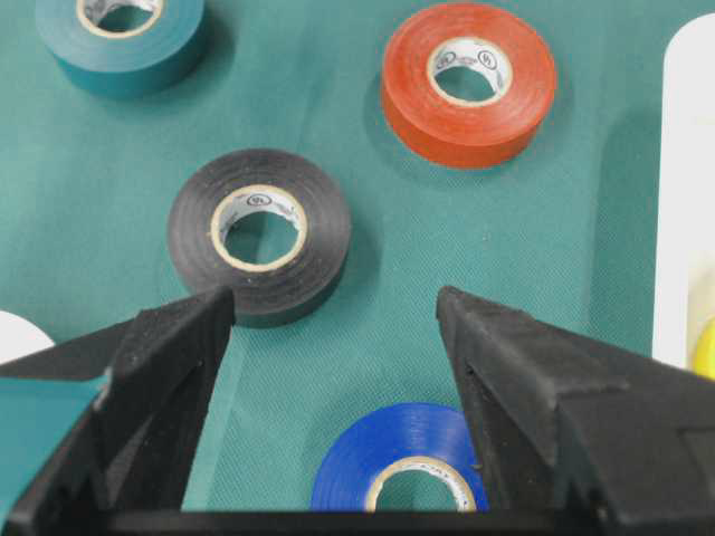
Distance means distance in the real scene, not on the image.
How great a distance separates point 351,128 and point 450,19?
2.55 inches

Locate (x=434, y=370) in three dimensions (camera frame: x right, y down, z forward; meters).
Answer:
(0.031, 0.035, 0.277)

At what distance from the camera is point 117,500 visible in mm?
115

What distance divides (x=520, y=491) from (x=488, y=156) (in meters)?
0.205

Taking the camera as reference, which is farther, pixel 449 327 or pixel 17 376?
pixel 449 327

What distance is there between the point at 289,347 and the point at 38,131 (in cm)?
14.5

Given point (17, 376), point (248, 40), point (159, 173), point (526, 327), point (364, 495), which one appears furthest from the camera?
point (248, 40)

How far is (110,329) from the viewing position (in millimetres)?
117

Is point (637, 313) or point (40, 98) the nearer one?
point (637, 313)

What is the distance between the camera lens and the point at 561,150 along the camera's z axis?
0.315 m

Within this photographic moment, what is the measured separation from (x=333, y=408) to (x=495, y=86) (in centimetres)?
15.9

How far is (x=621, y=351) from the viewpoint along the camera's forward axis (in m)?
0.106

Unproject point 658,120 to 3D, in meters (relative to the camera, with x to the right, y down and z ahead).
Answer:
(0.136, -0.070, 0.322)

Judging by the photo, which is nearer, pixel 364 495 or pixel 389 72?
pixel 364 495

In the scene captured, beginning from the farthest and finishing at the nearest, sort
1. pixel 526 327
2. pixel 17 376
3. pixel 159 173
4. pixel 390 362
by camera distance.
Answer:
1. pixel 159 173
2. pixel 390 362
3. pixel 526 327
4. pixel 17 376

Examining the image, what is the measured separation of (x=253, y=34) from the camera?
332 mm

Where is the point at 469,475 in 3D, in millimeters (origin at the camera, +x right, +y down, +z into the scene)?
(40, 67, 245)

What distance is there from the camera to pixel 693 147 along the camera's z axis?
12.55 inches

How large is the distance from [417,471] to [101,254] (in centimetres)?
14.9

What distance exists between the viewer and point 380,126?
31.6 cm

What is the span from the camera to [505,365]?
111mm

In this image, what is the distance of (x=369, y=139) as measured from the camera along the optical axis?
0.314m

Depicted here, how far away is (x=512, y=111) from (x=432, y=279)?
78mm
